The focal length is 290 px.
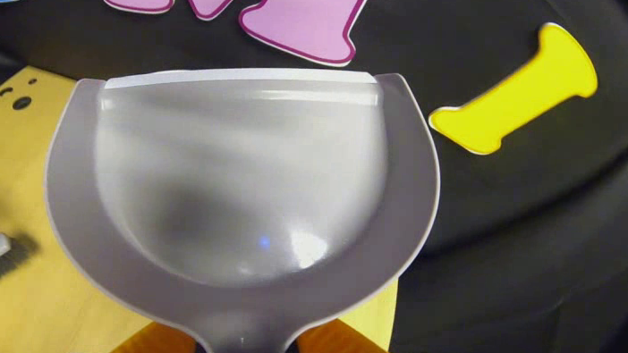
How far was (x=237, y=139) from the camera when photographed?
0.159 meters

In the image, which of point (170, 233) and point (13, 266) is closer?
point (170, 233)

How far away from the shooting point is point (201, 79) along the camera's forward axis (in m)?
0.146

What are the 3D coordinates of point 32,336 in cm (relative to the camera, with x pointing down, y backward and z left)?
(28.1, -19.3, 38.1)

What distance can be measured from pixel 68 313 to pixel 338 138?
17.57 inches

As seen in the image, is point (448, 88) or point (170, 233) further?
point (448, 88)

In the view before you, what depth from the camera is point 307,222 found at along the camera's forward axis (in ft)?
0.514

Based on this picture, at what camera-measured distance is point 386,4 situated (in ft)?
0.829

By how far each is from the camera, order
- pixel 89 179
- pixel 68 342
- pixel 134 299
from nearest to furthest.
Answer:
1. pixel 134 299
2. pixel 89 179
3. pixel 68 342

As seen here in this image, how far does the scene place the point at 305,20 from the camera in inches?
11.18

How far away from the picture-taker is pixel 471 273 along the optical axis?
642 mm

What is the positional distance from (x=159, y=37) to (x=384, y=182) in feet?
1.259

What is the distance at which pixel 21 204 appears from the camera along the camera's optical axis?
0.294 meters

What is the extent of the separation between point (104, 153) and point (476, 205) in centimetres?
65.6

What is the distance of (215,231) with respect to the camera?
14.3 cm

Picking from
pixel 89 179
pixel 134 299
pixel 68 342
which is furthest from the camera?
pixel 68 342

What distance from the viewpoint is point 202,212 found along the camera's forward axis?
0.475 feet

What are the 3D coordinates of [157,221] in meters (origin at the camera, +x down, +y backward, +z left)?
(0.028, -0.136, 0.084)

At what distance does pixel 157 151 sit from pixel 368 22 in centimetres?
27.5

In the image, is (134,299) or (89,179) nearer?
(134,299)

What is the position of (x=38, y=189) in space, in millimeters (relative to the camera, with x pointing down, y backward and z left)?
(30, -327, 473)

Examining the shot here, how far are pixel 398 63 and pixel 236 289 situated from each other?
1.088ft
